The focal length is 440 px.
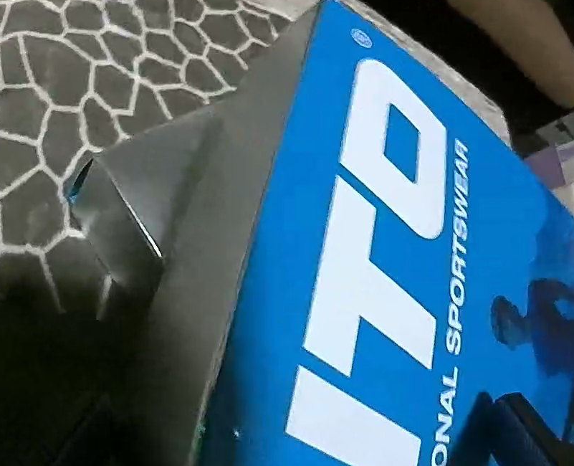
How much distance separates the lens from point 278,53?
0.13 meters

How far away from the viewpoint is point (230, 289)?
8.5 centimetres

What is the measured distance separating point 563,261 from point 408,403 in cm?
11.2

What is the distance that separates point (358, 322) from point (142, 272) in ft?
0.32

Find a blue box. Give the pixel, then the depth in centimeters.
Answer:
(378, 252), 10.3 centimeters

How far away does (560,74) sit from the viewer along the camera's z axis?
3.179 ft

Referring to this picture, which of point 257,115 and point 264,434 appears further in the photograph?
point 257,115

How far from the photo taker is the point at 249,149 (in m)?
0.11

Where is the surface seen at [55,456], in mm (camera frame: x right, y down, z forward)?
(-48, 44, 73)

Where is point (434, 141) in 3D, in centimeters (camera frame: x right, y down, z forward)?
(4.4, -2.8, 12.7)

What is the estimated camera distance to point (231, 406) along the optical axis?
0.08 metres

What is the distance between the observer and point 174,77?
0.23 meters

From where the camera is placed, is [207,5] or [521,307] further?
[207,5]

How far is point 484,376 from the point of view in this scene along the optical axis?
0.367 feet

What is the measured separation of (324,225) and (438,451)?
62 mm

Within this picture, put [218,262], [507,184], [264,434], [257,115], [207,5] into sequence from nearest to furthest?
[264,434] < [218,262] < [257,115] < [507,184] < [207,5]

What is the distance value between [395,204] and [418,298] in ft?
0.08

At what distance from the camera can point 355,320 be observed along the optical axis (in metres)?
0.09
